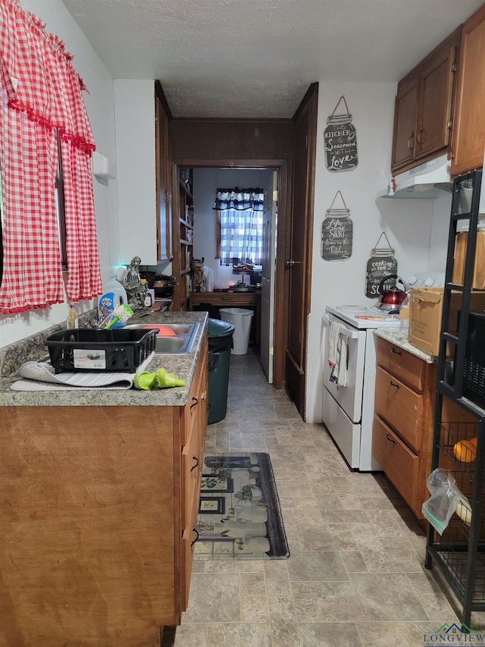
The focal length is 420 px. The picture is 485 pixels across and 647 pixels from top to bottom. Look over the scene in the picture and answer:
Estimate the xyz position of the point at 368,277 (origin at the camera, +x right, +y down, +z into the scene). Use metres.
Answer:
(0.90, -0.33, 3.03)

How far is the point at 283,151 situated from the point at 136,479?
3258 mm

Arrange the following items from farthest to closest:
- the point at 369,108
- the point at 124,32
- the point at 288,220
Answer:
the point at 288,220 → the point at 369,108 → the point at 124,32

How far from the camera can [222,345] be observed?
3084 millimetres

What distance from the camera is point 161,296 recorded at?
348 centimetres

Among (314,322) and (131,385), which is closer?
(131,385)

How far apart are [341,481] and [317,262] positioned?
4.83 feet

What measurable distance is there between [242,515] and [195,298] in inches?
142

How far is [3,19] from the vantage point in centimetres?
125

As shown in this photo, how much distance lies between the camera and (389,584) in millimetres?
1656

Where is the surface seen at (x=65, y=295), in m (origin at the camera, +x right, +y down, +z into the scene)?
(-0.77, -0.12, 1.84)

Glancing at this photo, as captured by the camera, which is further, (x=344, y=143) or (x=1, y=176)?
(x=344, y=143)

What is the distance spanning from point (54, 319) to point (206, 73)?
1891 millimetres

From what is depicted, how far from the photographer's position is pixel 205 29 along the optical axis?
2.12 metres

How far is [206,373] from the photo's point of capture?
8.55ft

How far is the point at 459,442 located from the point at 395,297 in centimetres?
126

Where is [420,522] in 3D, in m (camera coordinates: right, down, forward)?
(0.85, 0.95, 2.02)

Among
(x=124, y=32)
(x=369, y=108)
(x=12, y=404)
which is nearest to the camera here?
(x=12, y=404)

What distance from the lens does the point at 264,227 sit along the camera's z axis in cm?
456

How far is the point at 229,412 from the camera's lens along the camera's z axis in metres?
3.44

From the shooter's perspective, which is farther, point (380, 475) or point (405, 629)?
point (380, 475)

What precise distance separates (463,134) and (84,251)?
190cm

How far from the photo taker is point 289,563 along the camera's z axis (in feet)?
5.79
